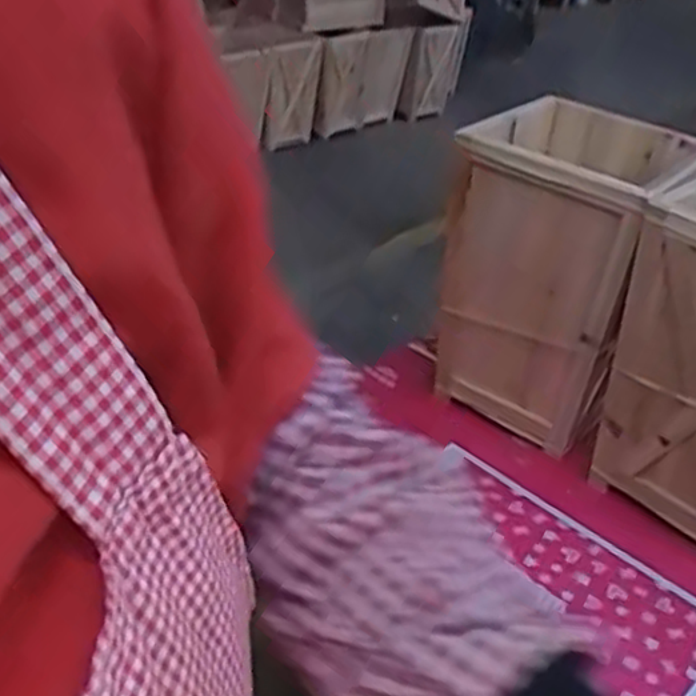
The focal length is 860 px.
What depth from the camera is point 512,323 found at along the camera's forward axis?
3.510ft

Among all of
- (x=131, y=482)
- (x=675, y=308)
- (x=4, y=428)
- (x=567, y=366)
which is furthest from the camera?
(x=567, y=366)

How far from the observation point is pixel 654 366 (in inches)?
36.85

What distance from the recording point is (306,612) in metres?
0.339

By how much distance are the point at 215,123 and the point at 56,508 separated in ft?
0.376

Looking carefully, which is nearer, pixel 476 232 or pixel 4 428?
pixel 4 428

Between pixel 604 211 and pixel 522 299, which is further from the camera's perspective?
pixel 522 299

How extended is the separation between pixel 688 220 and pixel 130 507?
772 mm

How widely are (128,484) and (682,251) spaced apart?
2.535ft

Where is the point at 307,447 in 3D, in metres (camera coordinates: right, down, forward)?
(-0.016, 0.040, 0.341)

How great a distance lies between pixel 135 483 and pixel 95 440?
15 millimetres

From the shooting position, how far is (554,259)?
3.212ft

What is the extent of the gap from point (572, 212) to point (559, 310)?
118 mm

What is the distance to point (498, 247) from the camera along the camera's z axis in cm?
103.3

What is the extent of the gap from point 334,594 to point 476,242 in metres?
0.782

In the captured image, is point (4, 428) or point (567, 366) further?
point (567, 366)

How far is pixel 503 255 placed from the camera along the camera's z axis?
3.378 feet

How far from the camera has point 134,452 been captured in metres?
0.201

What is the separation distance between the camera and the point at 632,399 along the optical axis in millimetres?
983

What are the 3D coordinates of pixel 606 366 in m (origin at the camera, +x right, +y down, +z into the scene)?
(0.301, 0.021, 0.989)

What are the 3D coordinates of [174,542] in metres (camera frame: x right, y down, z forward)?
(-0.043, 0.048, 0.214)

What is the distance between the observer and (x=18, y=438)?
0.180 m

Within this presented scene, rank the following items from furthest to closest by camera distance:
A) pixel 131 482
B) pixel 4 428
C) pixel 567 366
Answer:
pixel 567 366 > pixel 131 482 > pixel 4 428
